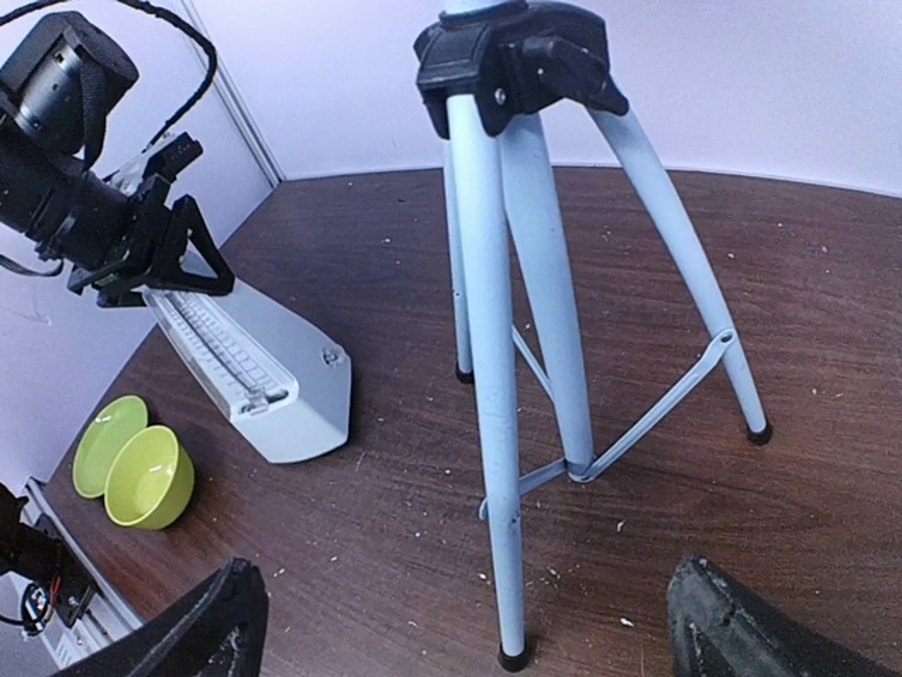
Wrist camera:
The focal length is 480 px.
Query: Camera view: the metronome left or right of the gripper?
Result: left
Query: How far forward along the approach axis does the metronome sit relative to the gripper's fingertips?
Result: around 24.4 cm
